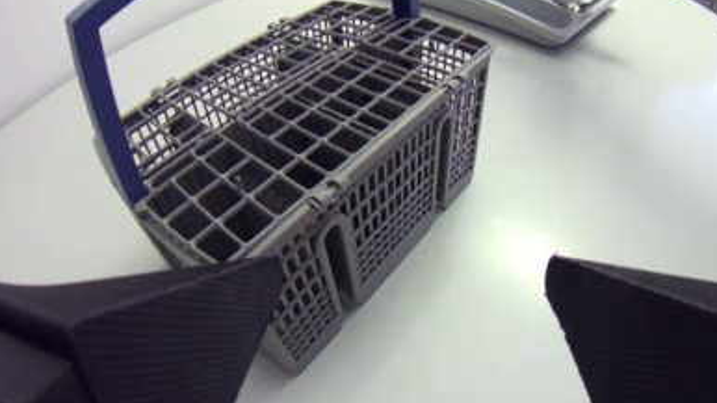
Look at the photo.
From the camera's viewpoint, the closer of the spot at (504, 220) and the spot at (693, 353) is the spot at (693, 353).
From where the picture was taken, the spot at (402, 279) is about twenty-eight centimetres away.
The spot at (353, 318) appears at a camera distance of twenty-six centimetres.
Checking the spot at (112, 130) against the spot at (472, 290), the one with less depth is the spot at (112, 130).
The distance between the lens and the spot at (329, 337) is twenty-five centimetres.
